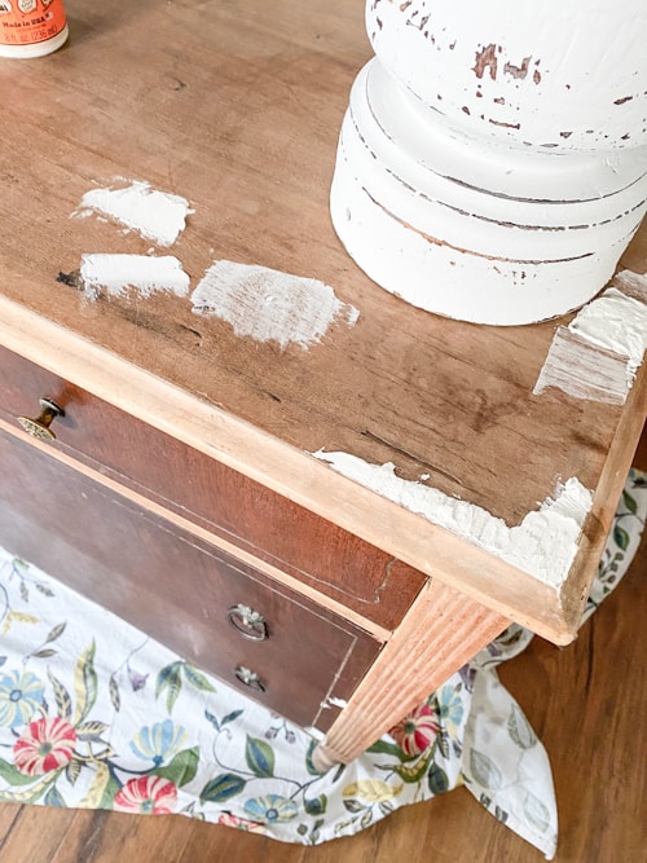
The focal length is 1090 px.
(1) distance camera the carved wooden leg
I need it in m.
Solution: It's about 1.37 m away.
